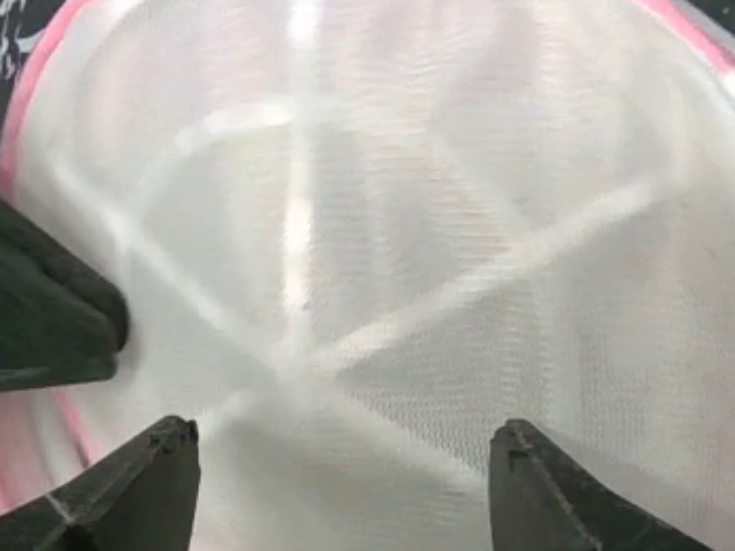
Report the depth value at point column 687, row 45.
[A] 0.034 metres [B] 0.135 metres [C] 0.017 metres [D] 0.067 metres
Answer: B
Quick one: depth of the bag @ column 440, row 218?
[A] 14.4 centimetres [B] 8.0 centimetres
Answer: A
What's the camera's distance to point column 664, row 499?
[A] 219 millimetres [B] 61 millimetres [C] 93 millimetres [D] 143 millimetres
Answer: D
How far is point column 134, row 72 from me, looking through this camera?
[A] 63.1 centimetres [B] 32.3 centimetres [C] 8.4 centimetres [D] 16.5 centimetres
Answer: D
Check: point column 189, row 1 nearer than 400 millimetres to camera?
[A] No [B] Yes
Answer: B
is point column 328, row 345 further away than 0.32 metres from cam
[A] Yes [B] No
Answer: B
